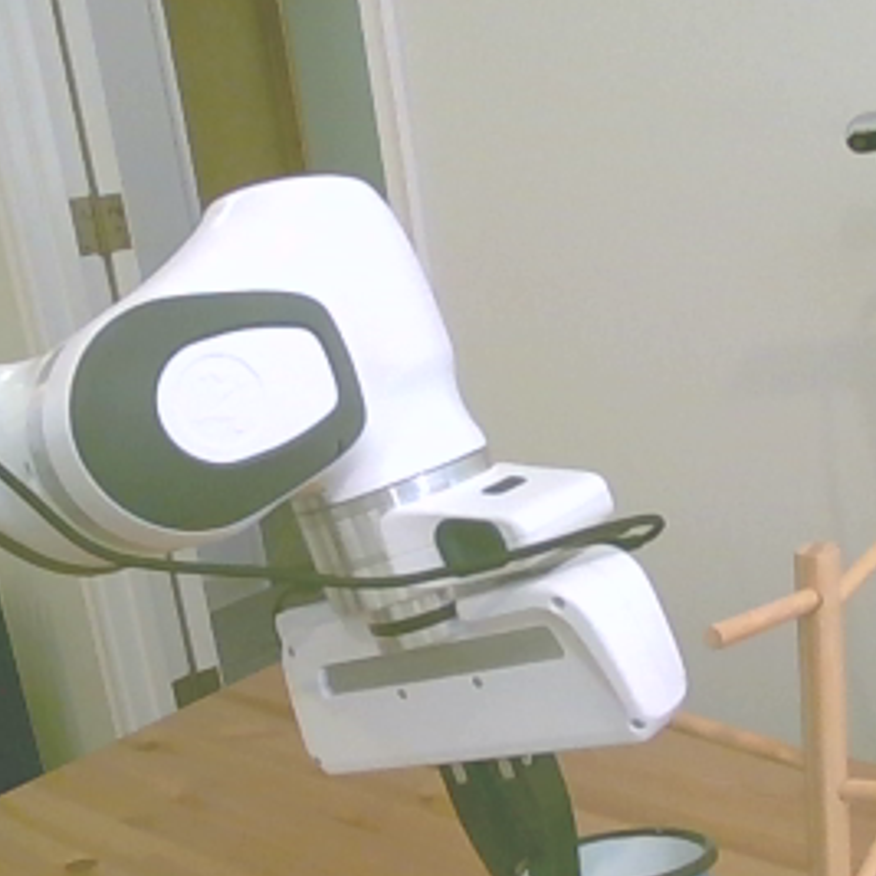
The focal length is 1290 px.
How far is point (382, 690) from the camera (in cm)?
57.3
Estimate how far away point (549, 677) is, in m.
0.514
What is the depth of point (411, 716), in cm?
56.7
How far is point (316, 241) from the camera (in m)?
0.505
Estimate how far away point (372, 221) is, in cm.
52.0
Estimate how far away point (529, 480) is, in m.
0.531
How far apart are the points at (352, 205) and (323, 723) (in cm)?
23.9
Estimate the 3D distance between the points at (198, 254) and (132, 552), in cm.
11.8
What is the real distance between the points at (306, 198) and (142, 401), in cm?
11.6
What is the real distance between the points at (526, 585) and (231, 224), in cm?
18.1
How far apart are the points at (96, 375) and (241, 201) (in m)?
0.103
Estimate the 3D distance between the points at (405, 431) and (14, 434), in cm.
15.1
